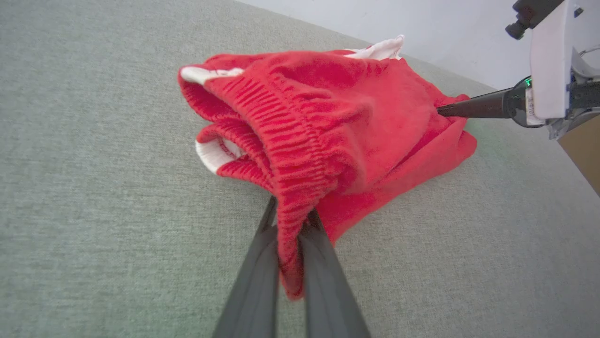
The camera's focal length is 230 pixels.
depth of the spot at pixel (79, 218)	4 inches
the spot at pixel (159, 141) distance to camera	5 inches
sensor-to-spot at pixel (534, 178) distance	11 inches
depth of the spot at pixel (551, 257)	8 inches
